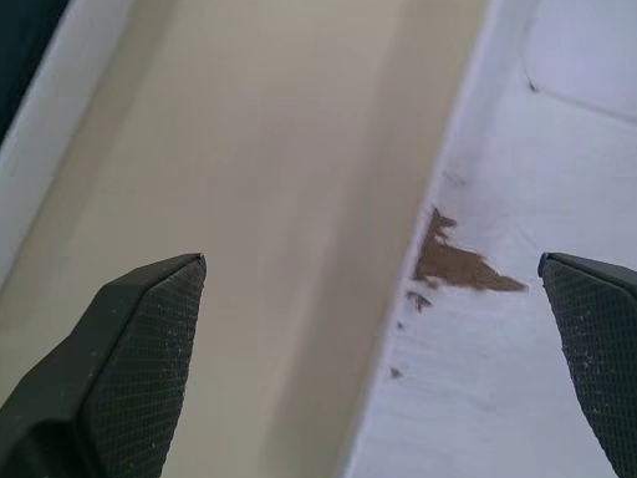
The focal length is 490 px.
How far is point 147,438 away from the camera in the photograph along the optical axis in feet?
0.236

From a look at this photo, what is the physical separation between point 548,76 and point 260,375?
0.135m

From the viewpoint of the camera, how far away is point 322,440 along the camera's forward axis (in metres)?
0.150

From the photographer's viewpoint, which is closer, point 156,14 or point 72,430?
point 72,430

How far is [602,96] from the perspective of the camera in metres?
0.158

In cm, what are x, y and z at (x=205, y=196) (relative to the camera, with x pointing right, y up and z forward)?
(-3.6, 1.4, 16.0)

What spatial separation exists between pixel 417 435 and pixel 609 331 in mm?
87

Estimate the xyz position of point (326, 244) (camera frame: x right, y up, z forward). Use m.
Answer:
(0.003, -0.002, 0.158)

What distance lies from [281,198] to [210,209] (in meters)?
0.023

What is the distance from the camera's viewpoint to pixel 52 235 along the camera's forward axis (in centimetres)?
15.6

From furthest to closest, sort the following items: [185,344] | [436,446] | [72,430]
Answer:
[436,446]
[185,344]
[72,430]

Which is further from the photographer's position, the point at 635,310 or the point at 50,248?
the point at 50,248

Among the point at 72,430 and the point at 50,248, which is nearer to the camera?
the point at 72,430

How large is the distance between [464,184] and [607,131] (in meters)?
0.051

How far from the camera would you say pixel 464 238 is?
15.6 cm

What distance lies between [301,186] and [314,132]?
19 mm

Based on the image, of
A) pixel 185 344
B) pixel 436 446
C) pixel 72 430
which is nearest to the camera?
pixel 72 430

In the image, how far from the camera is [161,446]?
0.079 metres

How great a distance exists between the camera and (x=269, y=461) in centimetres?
14.9

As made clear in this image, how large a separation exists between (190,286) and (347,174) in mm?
78

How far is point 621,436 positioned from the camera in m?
0.074

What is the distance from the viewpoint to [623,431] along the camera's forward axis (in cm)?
7.3

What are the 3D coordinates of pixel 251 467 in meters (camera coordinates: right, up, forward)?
(-0.020, -0.069, 0.149)
